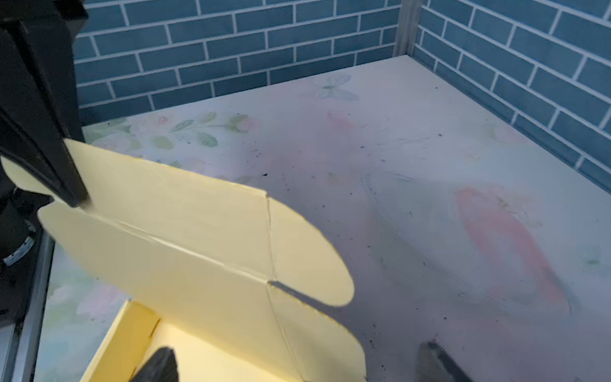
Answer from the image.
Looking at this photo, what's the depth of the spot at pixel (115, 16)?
Maybe 571 mm.
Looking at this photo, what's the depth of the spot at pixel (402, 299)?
Maybe 389 mm.
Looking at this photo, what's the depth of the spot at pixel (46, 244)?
Maybe 432 mm.
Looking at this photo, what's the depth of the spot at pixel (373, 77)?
Maybe 731 mm.
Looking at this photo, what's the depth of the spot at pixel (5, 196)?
Maybe 375 mm.
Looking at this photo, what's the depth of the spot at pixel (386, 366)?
Maybe 342 mm.
